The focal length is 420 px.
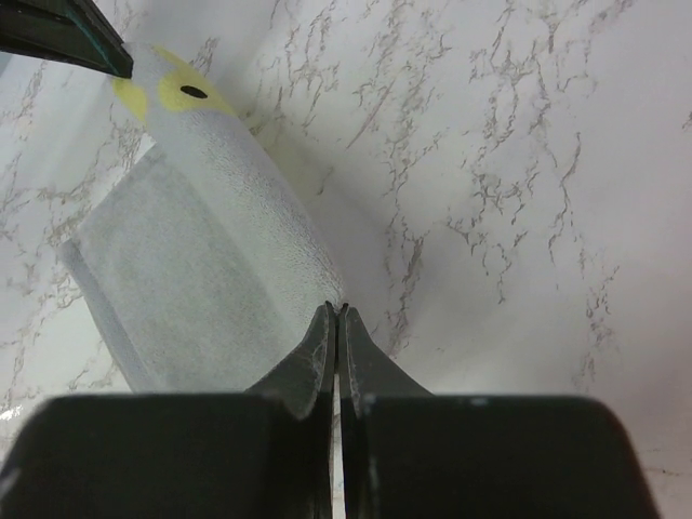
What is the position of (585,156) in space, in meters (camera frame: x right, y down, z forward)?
(0.125, -0.054, 0.217)

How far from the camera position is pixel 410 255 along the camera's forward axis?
24.3 cm

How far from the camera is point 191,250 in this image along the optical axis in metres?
0.291

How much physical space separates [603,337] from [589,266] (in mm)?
35

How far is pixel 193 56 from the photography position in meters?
0.329

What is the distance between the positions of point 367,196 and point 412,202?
29 mm

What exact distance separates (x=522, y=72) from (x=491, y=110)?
2.6 centimetres

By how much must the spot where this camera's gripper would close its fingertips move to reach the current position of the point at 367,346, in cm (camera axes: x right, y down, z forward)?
(0.8, 0.1, -4.2)

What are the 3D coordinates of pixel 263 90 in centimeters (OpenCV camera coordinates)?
(-5.7, -12.1, 29.9)

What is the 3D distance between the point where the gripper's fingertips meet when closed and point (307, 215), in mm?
50

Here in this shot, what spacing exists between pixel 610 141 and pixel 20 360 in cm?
45.6

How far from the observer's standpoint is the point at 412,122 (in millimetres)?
254

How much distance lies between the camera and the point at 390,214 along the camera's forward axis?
0.251m

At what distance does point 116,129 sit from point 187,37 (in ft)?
0.314

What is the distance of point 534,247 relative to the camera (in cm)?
22.0

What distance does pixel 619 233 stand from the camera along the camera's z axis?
20.7cm

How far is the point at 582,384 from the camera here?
203 millimetres

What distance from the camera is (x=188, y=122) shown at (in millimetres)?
220

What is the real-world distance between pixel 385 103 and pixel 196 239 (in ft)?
0.507

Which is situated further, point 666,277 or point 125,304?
point 125,304

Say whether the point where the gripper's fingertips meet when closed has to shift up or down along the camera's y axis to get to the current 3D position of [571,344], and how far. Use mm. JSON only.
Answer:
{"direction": "down", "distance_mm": 21}

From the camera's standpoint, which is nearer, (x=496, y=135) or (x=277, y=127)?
(x=496, y=135)

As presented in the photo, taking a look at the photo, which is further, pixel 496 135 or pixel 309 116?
pixel 309 116

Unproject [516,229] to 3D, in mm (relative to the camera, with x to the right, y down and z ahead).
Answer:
(92, -16, 224)

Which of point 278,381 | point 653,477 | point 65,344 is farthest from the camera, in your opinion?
point 65,344

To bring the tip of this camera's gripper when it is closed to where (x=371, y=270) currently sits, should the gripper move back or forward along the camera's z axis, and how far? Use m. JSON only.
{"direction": "forward", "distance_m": 0.101}

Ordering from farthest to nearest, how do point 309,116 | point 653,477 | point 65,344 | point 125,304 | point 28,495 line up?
point 65,344
point 125,304
point 309,116
point 653,477
point 28,495
